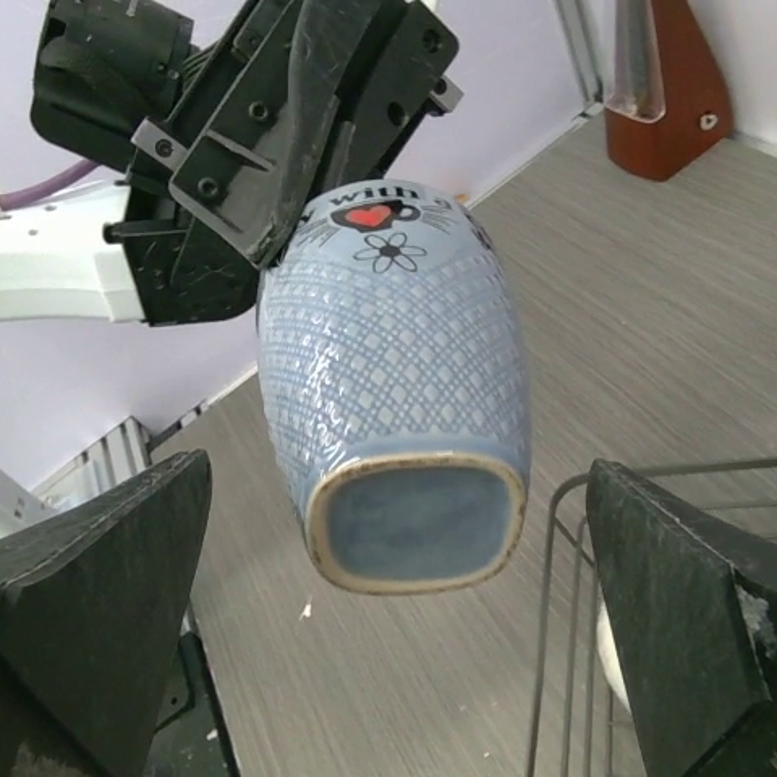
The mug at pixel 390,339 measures 5.5 centimeters across.
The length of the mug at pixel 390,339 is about 9.7 centimeters.
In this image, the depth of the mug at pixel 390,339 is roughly 13.5 centimeters.
